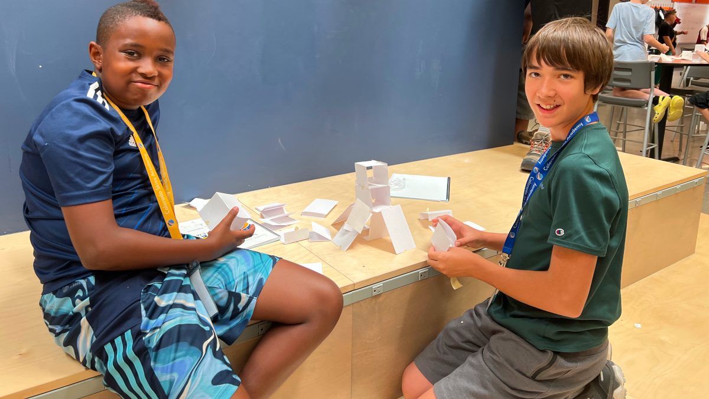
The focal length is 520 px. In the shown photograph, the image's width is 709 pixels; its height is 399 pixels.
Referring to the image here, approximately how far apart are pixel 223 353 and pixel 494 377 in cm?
73

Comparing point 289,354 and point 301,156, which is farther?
point 301,156

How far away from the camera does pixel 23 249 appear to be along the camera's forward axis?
5.81 feet

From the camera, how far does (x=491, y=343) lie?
4.73 ft

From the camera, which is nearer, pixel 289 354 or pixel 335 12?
pixel 289 354

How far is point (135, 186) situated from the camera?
4.02 ft

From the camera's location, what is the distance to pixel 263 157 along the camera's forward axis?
7.86ft

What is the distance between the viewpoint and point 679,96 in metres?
4.13

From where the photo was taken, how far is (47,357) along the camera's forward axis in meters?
1.19

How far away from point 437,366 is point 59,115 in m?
1.23

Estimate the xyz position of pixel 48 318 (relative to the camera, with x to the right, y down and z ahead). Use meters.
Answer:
(-0.68, 0.26, 1.16)

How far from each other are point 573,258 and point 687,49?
23.8 feet

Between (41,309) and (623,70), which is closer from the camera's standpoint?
(41,309)

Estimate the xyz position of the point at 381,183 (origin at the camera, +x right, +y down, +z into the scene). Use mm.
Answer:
(101, -59, 1936)

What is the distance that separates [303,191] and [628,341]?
145 centimetres

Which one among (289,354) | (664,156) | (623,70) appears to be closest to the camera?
(289,354)

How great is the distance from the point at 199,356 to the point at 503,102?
2.63 metres

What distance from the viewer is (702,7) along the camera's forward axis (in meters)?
7.50

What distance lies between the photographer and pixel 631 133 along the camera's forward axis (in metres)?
5.55

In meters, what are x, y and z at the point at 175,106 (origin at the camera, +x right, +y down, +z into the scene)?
(-0.72, -0.37, 2.11)

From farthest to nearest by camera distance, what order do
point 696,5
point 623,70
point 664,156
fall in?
point 696,5
point 664,156
point 623,70

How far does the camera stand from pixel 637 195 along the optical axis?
2.26m

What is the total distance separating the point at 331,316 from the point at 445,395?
1.28 ft
